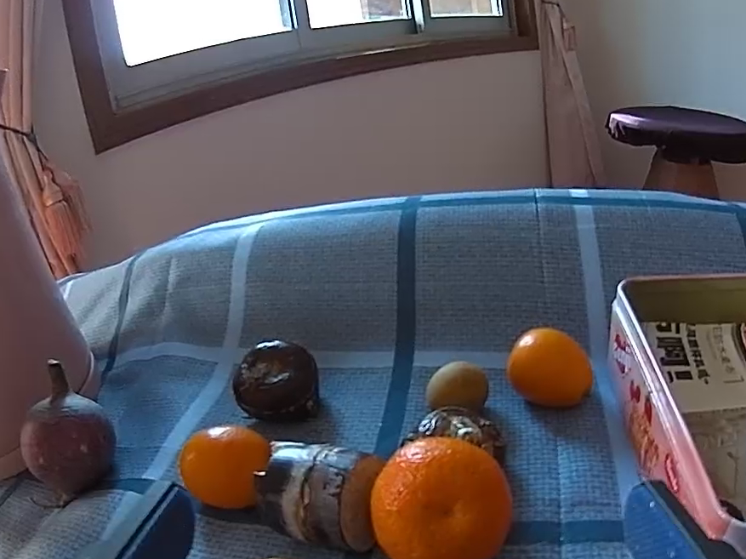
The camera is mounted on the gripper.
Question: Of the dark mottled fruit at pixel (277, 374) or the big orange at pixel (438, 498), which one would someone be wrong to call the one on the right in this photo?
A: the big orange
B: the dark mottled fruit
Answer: B

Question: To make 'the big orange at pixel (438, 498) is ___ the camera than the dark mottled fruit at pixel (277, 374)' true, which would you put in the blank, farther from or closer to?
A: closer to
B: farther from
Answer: A

